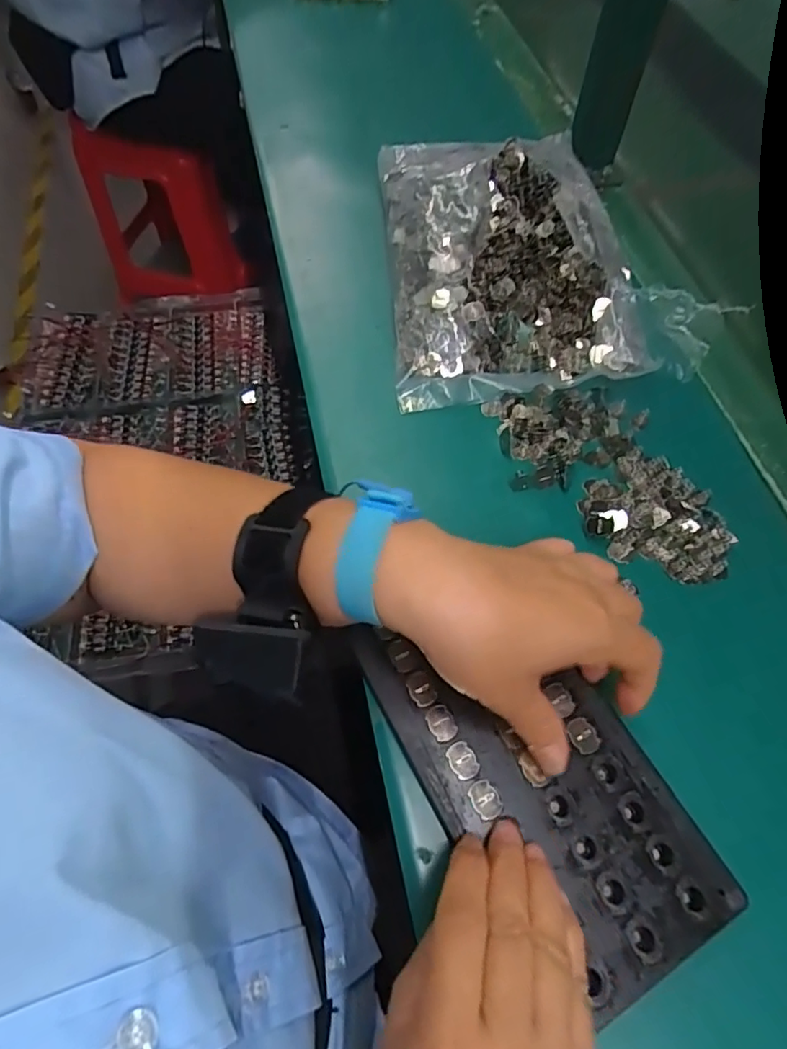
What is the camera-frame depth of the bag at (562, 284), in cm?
46.5
